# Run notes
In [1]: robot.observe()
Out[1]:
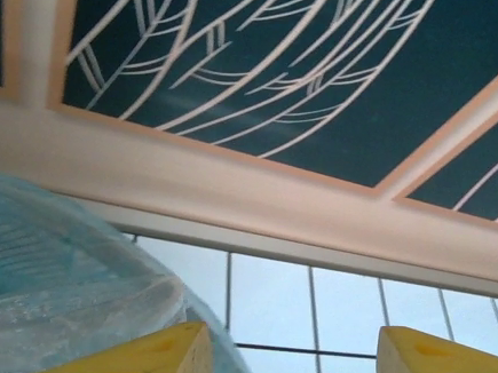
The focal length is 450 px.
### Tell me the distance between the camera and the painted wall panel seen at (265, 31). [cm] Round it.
32

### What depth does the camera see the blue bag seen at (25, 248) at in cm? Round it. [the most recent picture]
14

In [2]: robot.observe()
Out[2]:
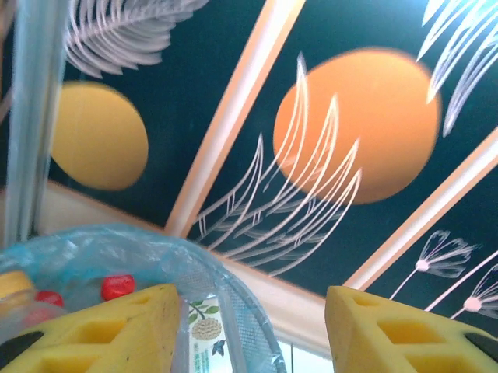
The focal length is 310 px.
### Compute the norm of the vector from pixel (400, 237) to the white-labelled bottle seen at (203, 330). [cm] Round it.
40

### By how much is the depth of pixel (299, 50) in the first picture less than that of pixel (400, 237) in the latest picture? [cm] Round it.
19

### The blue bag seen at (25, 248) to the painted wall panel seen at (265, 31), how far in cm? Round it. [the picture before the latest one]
23

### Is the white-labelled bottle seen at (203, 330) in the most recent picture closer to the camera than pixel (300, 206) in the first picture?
Yep.

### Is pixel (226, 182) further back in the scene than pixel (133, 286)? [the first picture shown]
Yep.

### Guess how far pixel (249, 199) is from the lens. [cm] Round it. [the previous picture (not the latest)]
49

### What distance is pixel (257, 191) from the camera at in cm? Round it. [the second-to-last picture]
48

